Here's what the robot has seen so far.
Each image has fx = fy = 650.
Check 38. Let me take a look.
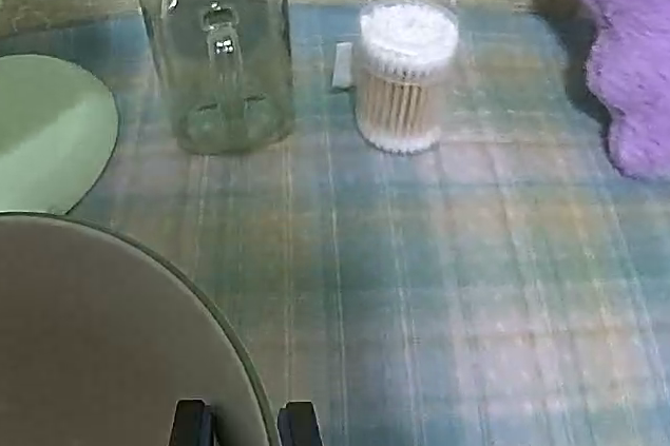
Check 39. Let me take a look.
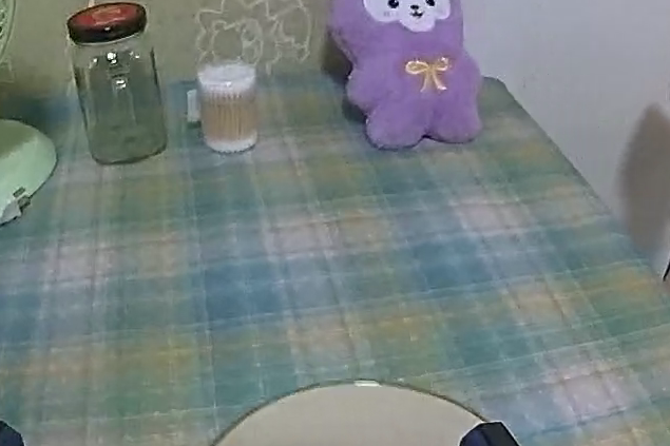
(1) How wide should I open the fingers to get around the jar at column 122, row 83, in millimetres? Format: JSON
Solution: {"answer_mm": 73}
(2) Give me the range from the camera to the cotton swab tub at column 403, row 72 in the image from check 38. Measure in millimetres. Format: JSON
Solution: {"answer_mm": 316}
